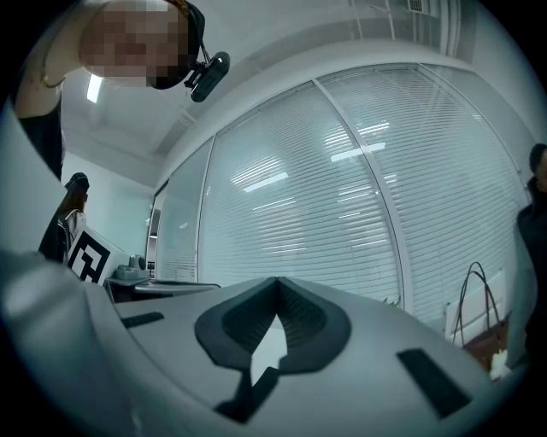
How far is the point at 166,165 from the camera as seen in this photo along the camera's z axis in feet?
6.567

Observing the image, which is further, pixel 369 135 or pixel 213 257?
pixel 213 257

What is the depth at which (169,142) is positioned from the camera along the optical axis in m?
2.048

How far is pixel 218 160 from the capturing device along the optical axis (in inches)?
38.88

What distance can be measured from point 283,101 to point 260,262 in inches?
46.37

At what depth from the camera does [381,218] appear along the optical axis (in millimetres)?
396

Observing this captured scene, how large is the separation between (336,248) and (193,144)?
6.353 ft

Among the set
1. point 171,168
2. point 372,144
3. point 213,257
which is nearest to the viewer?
point 372,144

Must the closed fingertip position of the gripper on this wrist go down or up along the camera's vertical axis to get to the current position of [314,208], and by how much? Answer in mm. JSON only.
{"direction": "up", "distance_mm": 79}

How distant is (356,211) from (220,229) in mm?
713

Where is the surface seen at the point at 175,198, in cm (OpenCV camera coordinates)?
(-110.2, -18.2, 122.1)

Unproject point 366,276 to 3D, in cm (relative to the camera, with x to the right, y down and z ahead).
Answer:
(32.1, 21.7, 37.7)

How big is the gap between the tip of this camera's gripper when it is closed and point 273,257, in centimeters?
46.2

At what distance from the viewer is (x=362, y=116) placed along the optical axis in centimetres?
50.2

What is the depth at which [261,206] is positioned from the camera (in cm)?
64.8

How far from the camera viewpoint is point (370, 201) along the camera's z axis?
1.408 ft

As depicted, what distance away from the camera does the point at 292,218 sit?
0.561 m

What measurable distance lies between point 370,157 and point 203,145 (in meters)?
1.550

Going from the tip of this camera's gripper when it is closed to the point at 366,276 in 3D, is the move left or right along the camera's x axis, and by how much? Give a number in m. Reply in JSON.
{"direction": "right", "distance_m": 0.328}

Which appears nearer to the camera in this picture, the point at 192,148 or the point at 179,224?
the point at 179,224

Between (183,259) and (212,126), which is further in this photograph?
(212,126)

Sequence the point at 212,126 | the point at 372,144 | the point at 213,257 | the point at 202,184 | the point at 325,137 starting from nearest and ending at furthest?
the point at 372,144, the point at 325,137, the point at 213,257, the point at 202,184, the point at 212,126

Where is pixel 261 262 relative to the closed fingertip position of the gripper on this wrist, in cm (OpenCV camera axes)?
(-5.7, 16.4, 45.9)

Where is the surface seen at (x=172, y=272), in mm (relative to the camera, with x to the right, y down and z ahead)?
(-887, 500, 887)

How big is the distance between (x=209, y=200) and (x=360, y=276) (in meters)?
0.974

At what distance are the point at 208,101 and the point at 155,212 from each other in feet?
7.353

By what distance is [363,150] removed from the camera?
1.524 feet
